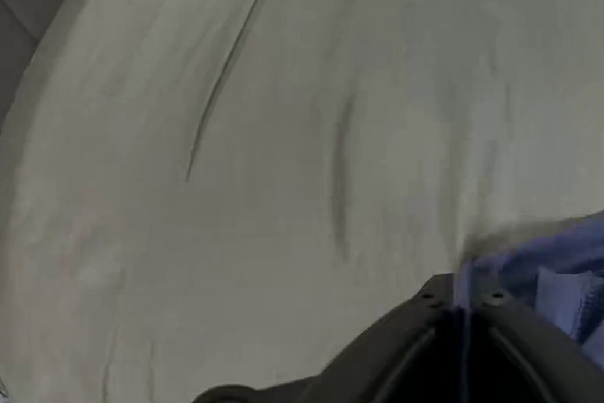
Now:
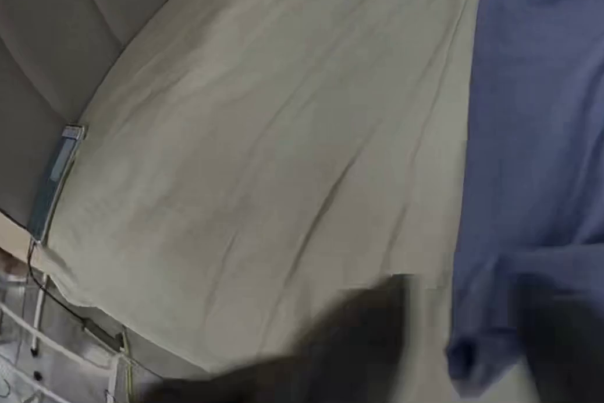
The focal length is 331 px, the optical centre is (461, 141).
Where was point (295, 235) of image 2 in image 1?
out of view
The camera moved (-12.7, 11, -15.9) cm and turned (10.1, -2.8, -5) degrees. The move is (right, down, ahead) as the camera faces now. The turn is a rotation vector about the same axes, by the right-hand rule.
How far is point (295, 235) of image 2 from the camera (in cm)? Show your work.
Match in image 1: out of view, so can't triangulate
Depth by eye ≈ 19.2 cm
